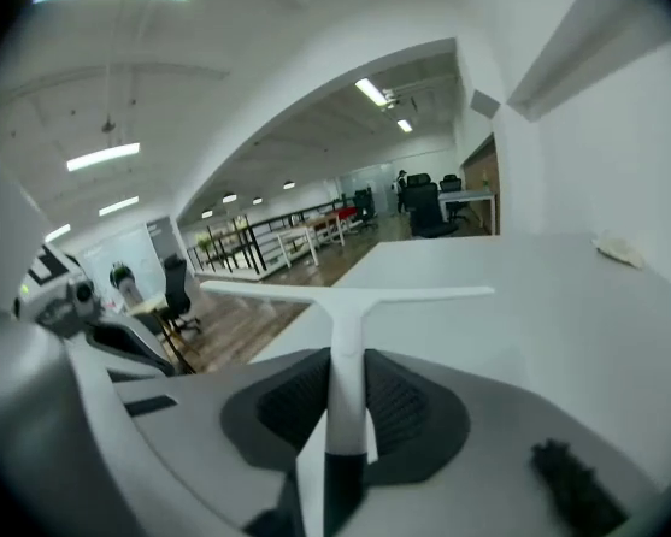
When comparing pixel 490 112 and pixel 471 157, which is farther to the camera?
pixel 471 157

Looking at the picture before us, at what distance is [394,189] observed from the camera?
5.124 m

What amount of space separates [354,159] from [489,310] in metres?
5.841

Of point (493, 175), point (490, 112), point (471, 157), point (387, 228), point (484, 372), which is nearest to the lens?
point (484, 372)

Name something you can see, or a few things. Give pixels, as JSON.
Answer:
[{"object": "crossbar", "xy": [349, 296]}]

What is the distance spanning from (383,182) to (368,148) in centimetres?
120.6

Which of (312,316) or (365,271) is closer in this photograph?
(312,316)

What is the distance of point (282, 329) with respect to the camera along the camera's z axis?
1.766m

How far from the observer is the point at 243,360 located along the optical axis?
146.4 centimetres

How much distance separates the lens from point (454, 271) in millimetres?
449

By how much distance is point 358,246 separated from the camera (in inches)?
148.89

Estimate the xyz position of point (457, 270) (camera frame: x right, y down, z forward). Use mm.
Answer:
(346, 8, 451)

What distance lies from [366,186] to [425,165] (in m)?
2.075

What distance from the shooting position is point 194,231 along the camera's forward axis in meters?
5.433

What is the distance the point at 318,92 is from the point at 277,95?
55.0cm

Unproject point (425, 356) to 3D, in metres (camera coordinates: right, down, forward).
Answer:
(0.140, 0.142, 0.252)

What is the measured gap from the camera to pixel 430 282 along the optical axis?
44.1cm

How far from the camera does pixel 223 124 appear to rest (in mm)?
2163
